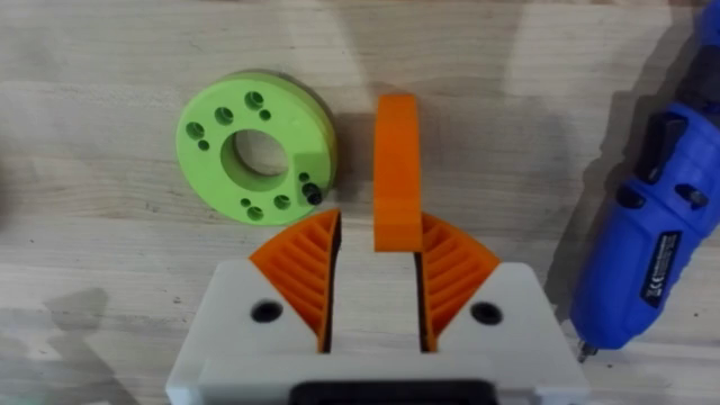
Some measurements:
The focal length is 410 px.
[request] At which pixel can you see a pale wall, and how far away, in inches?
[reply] I don't see the pale wall anywhere in the frame.
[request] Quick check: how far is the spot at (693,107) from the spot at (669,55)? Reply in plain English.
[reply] Just about 1.4 in.
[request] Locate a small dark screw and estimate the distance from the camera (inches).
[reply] (313,196), 9.3 in
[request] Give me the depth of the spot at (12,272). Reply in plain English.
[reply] 12.2 in from the camera.
